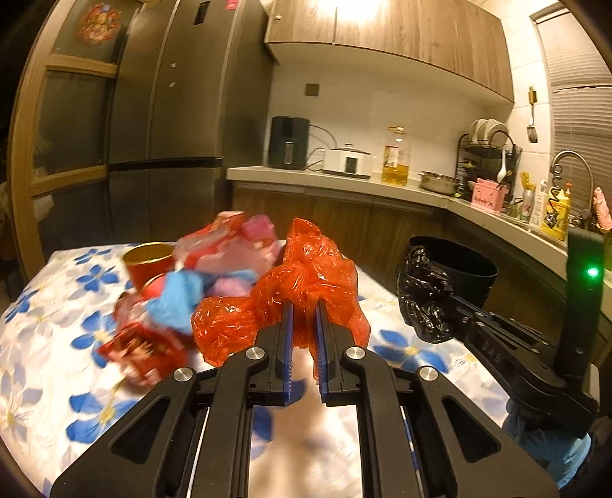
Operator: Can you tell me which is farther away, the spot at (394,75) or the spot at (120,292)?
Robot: spot at (394,75)
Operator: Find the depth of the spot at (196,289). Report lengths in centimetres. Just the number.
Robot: 22.0
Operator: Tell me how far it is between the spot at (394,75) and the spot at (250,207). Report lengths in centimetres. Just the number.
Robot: 125.5
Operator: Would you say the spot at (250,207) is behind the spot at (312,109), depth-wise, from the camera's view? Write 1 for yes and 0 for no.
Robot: 0
